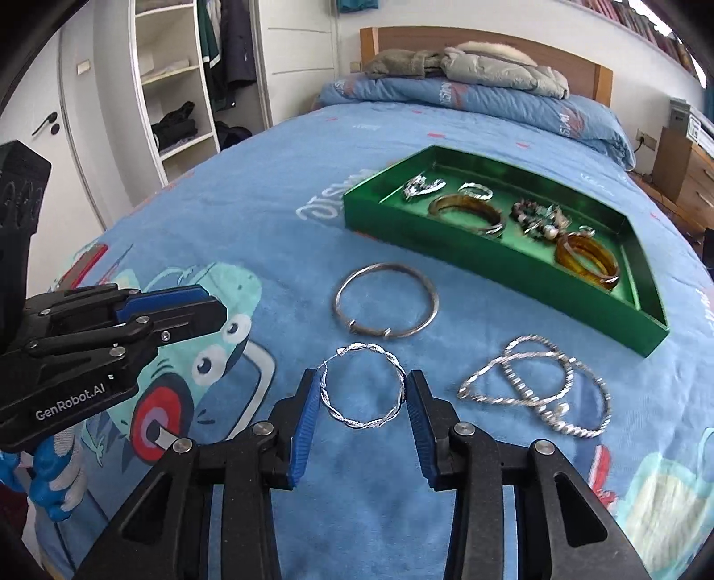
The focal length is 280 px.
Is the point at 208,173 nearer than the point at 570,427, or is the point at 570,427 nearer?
the point at 570,427

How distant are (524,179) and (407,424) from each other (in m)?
0.343

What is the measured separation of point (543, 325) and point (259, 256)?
0.788 feet

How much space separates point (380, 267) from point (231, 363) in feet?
0.429

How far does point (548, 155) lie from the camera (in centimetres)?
49.3

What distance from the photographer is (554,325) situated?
16.2 centimetres

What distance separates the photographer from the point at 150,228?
336 millimetres

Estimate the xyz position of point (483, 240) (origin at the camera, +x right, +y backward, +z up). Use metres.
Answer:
(0.085, -0.178, 0.045)

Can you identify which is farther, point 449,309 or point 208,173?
point 208,173

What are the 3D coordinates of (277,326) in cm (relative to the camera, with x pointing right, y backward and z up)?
(-6.0, -18.4, -1.6)

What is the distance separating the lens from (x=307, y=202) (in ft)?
0.964

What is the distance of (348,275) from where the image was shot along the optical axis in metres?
0.210

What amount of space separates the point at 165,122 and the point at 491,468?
1458 mm

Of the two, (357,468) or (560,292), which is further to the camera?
(560,292)

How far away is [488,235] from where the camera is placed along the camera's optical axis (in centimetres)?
21.8

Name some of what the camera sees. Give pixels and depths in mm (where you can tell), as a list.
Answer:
- plain silver bangle (385, 299)
- shallow green rectangular tray (491, 263): 185 mm
- twisted silver hoop earring (362, 386)

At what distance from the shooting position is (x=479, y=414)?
13.1 centimetres

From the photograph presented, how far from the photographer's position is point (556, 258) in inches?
8.35
